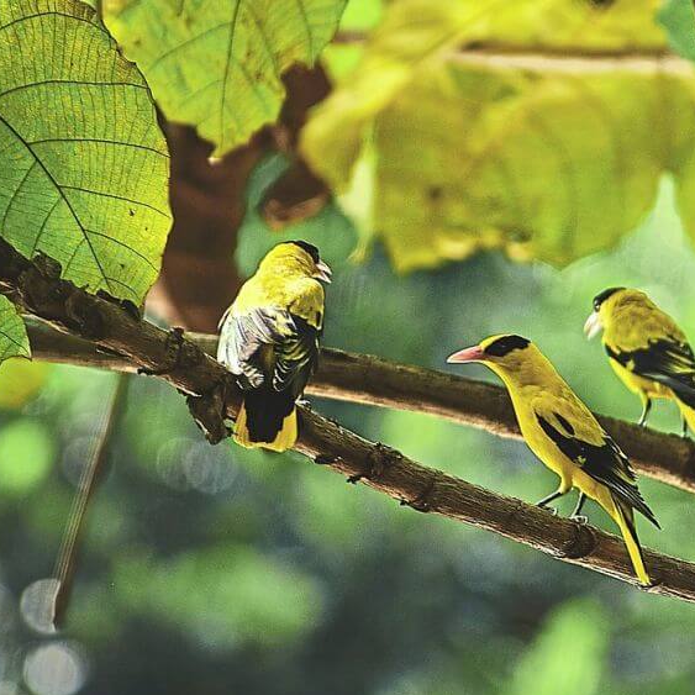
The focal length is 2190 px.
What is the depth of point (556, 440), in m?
1.54
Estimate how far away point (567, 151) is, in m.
2.28
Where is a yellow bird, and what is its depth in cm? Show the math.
Pixel: (564, 435)
Opposite edges: (490, 337), (649, 585)
Apparent size = √((649 − 490)² + (585 − 337)²) = 295 px
True size ≈ 20.9 cm
Depth = focal length × true size ÷ apparent size = 2190 × 20.9 ÷ 295 = 155.2 cm
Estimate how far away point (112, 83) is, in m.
1.39
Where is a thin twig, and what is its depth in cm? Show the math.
Pixel: (85, 498)
Opposite edges: (54, 627), (121, 375)
Apparent size = √((121 − 54)² + (627 − 375)²) = 261 px
True size ≈ 21.1 cm
Depth = focal length × true size ÷ apparent size = 2190 × 21.1 ÷ 261 = 177.0 cm
